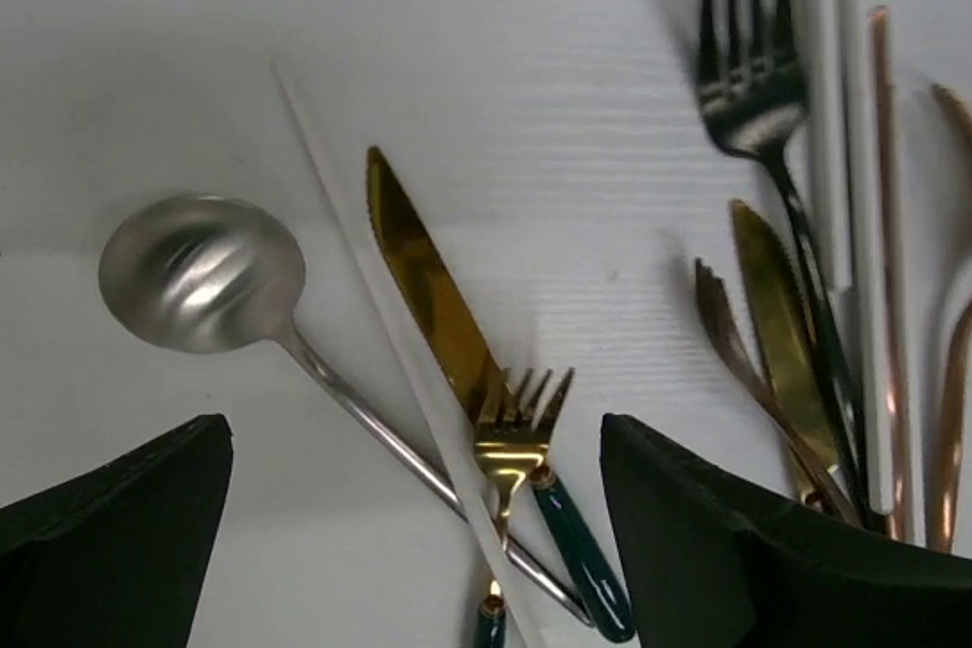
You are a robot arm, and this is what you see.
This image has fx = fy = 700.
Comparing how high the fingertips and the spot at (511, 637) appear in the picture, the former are higher.
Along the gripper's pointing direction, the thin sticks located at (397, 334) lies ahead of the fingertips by 5.2 centimetres.
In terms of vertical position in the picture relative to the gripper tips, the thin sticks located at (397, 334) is further up.
